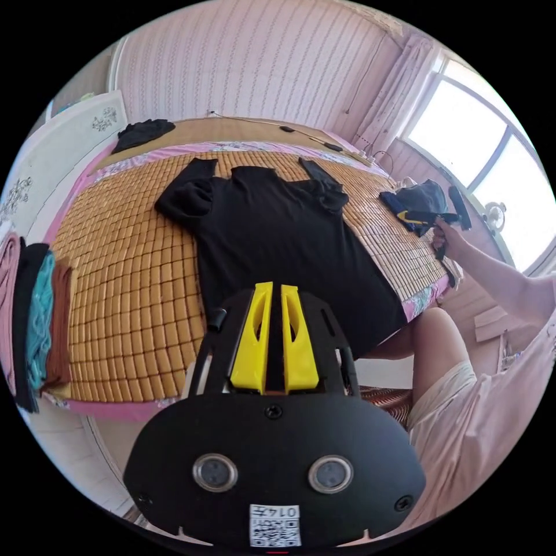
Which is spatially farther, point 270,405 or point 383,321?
point 383,321

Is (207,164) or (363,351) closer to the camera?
(363,351)

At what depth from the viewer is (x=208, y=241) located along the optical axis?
335 mm

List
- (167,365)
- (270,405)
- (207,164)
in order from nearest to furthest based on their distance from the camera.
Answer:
1. (270,405)
2. (167,365)
3. (207,164)

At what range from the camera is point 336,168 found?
774mm

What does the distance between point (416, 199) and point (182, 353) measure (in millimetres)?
1131

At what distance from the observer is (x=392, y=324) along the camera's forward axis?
37.4 centimetres

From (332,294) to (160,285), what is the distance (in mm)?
372

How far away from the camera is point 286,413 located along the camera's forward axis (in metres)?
0.045

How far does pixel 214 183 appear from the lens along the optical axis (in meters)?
0.421

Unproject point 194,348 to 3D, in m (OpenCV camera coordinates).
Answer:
(-0.148, 0.112, 0.246)

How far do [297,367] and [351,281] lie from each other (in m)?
0.373

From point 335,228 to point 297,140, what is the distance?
98.5cm

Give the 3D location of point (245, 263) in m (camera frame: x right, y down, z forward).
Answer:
(-0.076, -0.043, 0.341)

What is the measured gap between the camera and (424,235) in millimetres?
695

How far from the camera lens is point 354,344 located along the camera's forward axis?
0.330 m

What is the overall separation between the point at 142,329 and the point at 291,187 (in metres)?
0.587

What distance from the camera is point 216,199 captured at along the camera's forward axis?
15.69 inches

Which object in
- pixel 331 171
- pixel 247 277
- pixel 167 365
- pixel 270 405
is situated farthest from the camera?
pixel 331 171

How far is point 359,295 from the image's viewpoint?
0.380 meters

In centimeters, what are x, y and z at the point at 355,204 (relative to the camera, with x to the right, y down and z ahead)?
(31.9, -33.4, 60.3)

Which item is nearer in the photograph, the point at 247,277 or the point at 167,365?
the point at 167,365
